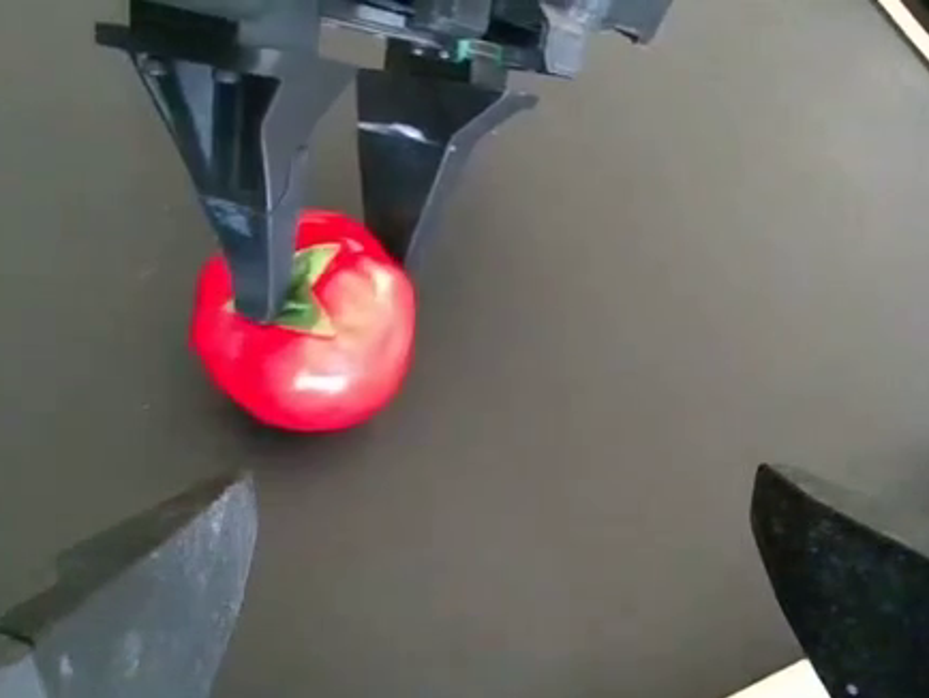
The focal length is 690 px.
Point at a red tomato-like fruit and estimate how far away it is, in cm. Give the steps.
Pixel: (311, 367)
Endpoints: (211, 375), (410, 280)
Span in the image = √((410 − 211)² + (375 − 280)²) = 221 px
Physical span ≈ 6.9 cm
Distance from the camera = focal length × physical span / span in the image = 690 × 6.9 / 221 = 21.5 cm
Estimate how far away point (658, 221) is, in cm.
31.0
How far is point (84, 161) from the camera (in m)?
0.269
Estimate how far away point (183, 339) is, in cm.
25.0
